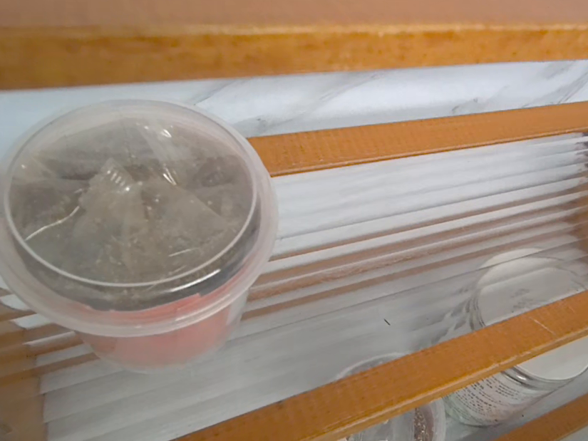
### What's the depth of the spot at pixel (501, 58) in this frame?
1: 160 millimeters
2: 106 millimeters
3: 243 millimeters
2: 106 millimeters

### What's the depth of the spot at pixel (530, 42) in this frame?
1: 68 millimeters
2: 44 millimeters
3: 105 millimeters
4: 29 millimeters
3: 105 millimeters

### What's the depth of the spot at pixel (346, 417) in this frame?
1: 359 millimeters
2: 184 millimeters
2: 184 millimeters

### What's the depth of the spot at pixel (587, 30) in this frame?
1: 28 millimeters
2: 55 millimeters
3: 108 millimeters
4: 211 millimeters
3: 108 millimeters

### What's the depth of the spot at pixel (359, 407) in this frame?
1: 186 millimeters
2: 362 millimeters
1: 186 millimeters

### What's the depth of the spot at pixel (561, 339) in this frame?
1: 101 millimeters
2: 457 millimeters
3: 215 millimeters
3: 215 millimeters

### depth of the spot at pixel (313, 12)
1: 55 millimeters
2: 90 millimeters
2: 90 millimeters

